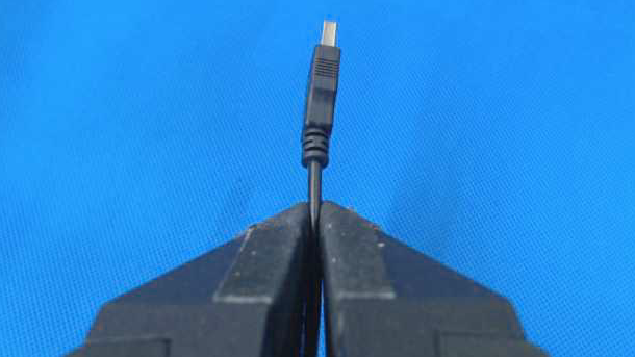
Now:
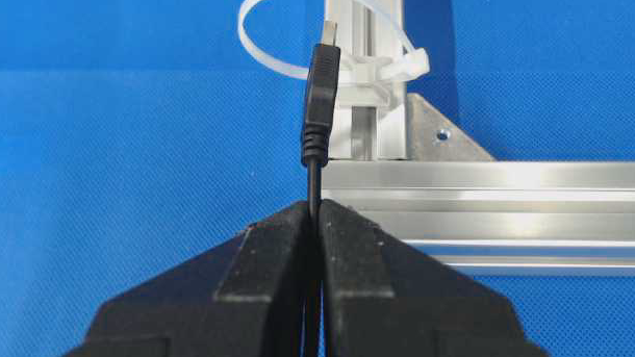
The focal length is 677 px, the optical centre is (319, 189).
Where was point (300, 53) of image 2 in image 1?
out of view
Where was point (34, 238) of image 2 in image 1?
out of view
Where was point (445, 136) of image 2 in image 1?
out of view
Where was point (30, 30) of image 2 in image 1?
out of view
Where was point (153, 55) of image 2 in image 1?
out of view
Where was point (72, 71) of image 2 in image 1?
out of view
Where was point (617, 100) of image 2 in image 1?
out of view
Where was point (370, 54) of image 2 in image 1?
out of view
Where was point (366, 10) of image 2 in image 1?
out of view
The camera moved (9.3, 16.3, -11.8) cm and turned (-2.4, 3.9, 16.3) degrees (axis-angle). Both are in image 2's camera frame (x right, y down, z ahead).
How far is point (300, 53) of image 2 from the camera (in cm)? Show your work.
Match in image 1: out of view, so can't triangulate
Estimated depth ≈ 27.4 cm
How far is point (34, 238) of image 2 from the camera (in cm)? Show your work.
Match in image 1: out of view, so can't triangulate
Estimated depth ≈ 23.9 cm
